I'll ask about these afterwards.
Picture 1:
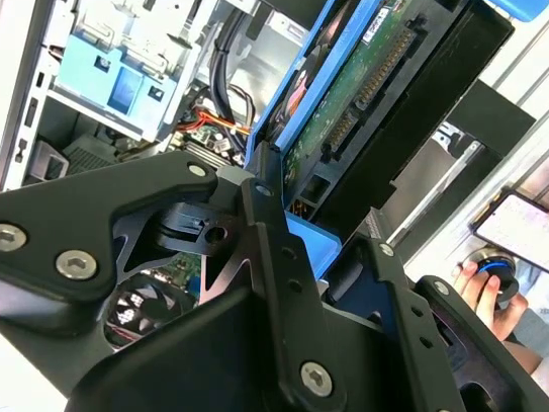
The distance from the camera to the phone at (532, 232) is 0.557 meters.
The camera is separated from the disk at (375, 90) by 0.127 meters.
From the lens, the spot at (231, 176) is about 0.124 meters away.
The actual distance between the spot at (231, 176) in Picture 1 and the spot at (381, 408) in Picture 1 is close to 0.076 meters.
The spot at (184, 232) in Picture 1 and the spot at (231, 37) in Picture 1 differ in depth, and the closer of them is the spot at (184, 232) in Picture 1.
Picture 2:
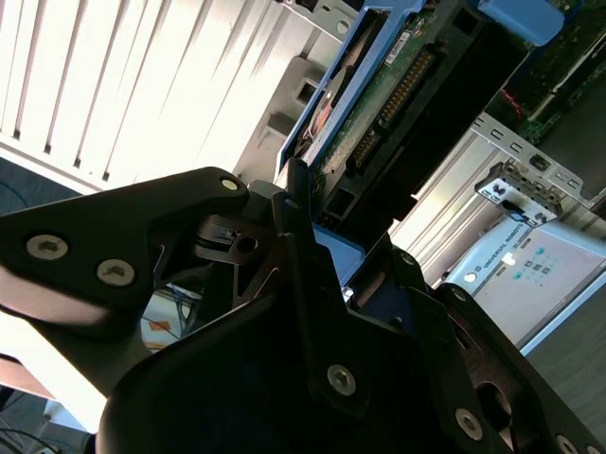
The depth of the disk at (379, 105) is 0.123 meters.
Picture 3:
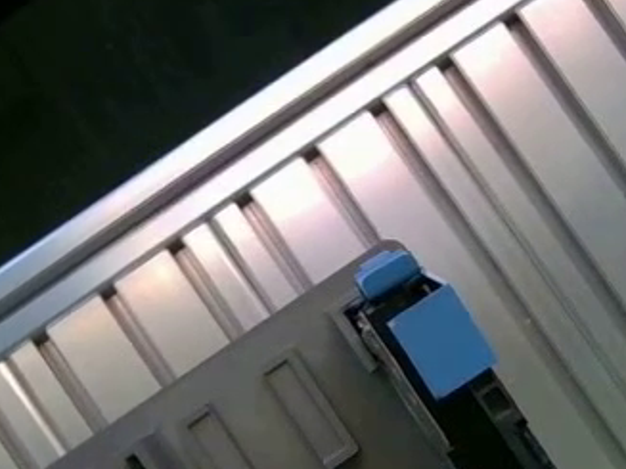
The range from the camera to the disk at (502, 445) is 0.203 meters.
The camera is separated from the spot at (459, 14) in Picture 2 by 0.105 meters.
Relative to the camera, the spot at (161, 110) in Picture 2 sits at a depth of 0.471 meters.
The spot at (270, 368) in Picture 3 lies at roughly 0.349 meters from the camera.
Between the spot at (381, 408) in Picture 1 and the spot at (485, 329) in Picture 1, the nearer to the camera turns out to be the spot at (381, 408) in Picture 1.
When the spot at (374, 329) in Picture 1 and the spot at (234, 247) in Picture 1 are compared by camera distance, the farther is the spot at (234, 247) in Picture 1.
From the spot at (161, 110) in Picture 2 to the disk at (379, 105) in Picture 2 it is 0.417 meters.
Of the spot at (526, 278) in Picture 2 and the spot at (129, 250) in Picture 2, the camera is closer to the spot at (129, 250) in Picture 2.
